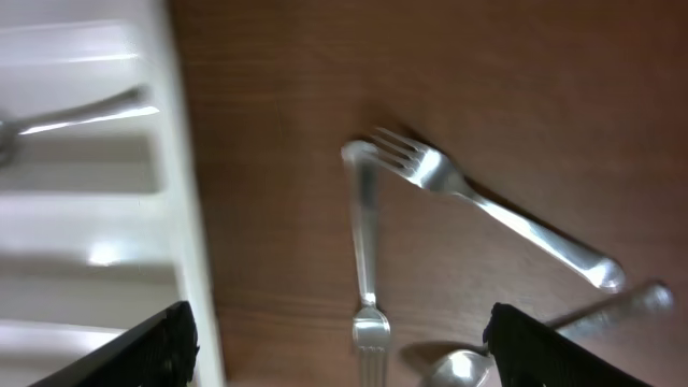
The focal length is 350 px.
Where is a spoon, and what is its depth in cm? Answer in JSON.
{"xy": [462, 369], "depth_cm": 26.3}
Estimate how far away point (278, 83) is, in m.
0.233
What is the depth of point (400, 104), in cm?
22.4
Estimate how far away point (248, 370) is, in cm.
30.2
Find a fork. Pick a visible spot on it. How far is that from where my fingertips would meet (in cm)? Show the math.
Where the fingertips would meet: pixel (340, 320), depth ≈ 9.5 cm
Fork: pixel (414, 160), depth ≈ 23.2 cm
Forward = object depth - fingertip depth = 23.2 - 9.5 = 13.7 cm
Right of the fingertips ≈ 4.9 cm
Down from the fingertips ≈ -5.6 cm
Total distance = sqrt(forward^2 + right^2 + down^2) = sqrt(13.7^2 + 4.9^2 + (-5.6)^2) = 15.6 cm
